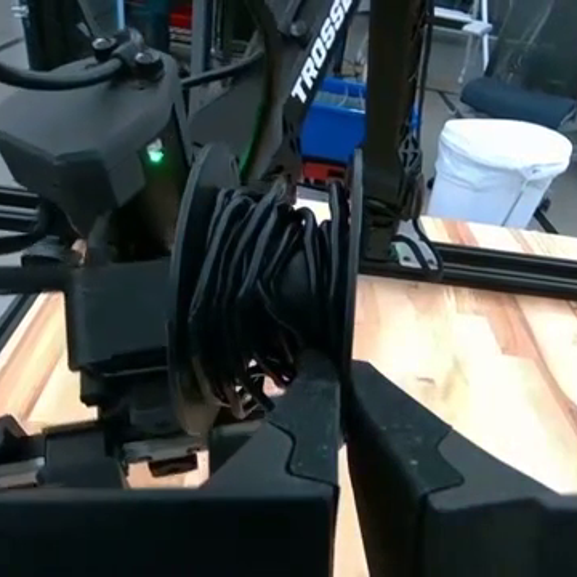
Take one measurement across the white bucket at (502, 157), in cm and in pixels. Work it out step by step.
Physical span ≈ 37.1 cm
Edge pixels: (436, 162), (550, 181)
Span in the image = √((550 − 436)² + (181 − 162)²) = 116 px
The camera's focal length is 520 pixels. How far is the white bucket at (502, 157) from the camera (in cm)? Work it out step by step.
Distance from the camera = focal length × physical span ÷ span in the image = 520 × 37.1 ÷ 116 = 166.3 cm
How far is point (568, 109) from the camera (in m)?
2.430
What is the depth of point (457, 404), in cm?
49.0
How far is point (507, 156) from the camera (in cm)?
160.6
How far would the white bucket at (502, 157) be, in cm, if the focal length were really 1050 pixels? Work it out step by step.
Distance from the camera = focal length × physical span ÷ span in the image = 1050 × 37.1 ÷ 116 = 335.8 cm
